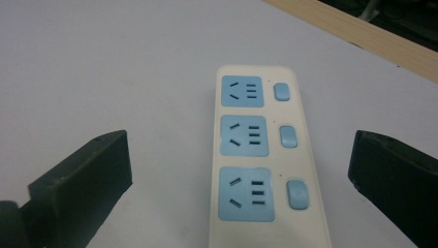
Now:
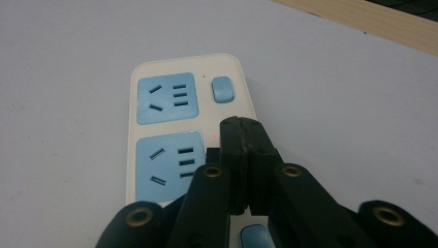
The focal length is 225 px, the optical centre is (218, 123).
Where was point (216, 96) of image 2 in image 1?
[277, 95]
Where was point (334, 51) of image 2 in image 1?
[369, 77]
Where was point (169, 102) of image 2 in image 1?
[244, 95]
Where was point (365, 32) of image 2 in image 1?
[398, 66]
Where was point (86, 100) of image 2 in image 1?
[175, 85]
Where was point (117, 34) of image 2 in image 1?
[198, 40]
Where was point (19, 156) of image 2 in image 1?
[130, 116]
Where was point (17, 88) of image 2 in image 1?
[127, 69]
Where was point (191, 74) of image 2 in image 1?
[260, 78]
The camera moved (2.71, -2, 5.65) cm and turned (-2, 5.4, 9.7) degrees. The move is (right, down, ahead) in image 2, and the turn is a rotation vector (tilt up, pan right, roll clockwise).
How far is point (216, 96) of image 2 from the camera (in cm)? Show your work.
In image 1: (277, 95)
Lens distortion: small
Without the rotation = (277, 95) rotated by (2, -5.4, -9.7) degrees = (249, 80)
Shift in x = 249 − 216 = 33 px
Pixels from centre = 249 − 218 = 31 px
Depth = (focal length × move right − pixels from centre × move ahead) ÷ shift = (225 × 2.71 − 31 × 5.65) ÷ 33 = (609.75 − 175.15) ÷ 33 = 434.6 ÷ 33 = 13.2 cm
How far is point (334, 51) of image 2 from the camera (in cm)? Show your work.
In image 1: (369, 77)
Lens distortion: small
Without the rotation = (369, 77) rotated by (2, -5.4, -9.7) degrees = (331, 49)
Shift in x = 331 − 334 = -3 px, too small to triangulate
Depth ≈ 19.4 cm
